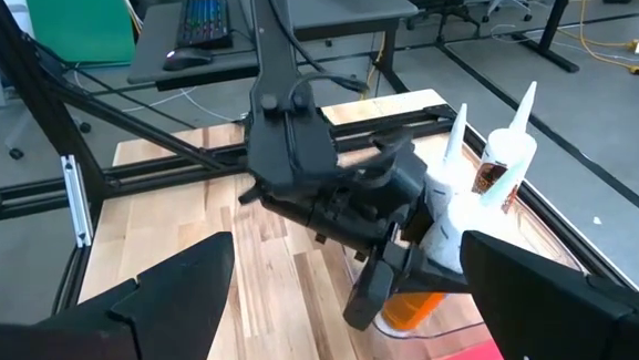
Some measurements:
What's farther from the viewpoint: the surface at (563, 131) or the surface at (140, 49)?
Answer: surface at (563, 131)
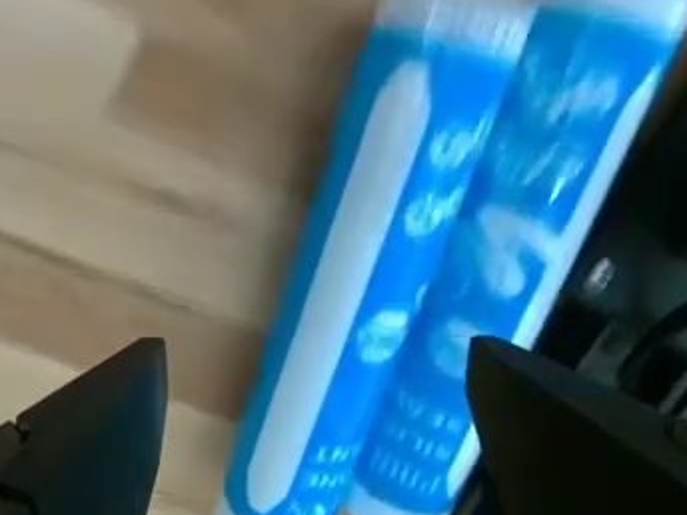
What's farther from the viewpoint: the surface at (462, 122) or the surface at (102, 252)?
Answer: surface at (102, 252)
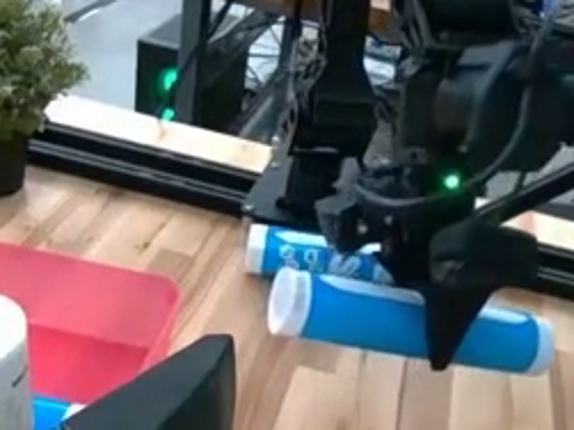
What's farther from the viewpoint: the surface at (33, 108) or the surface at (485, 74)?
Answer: surface at (33, 108)
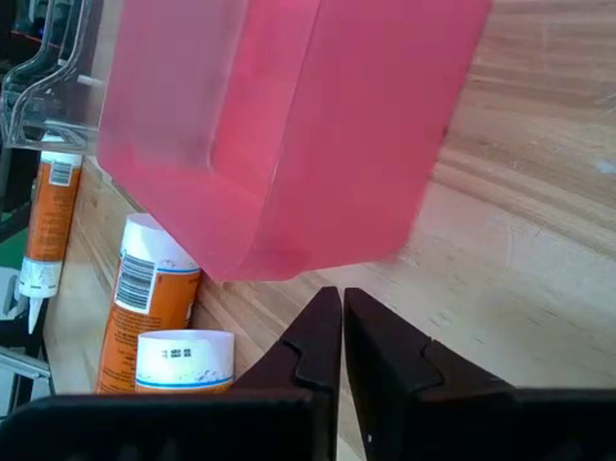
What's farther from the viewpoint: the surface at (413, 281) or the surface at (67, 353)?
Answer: surface at (67, 353)
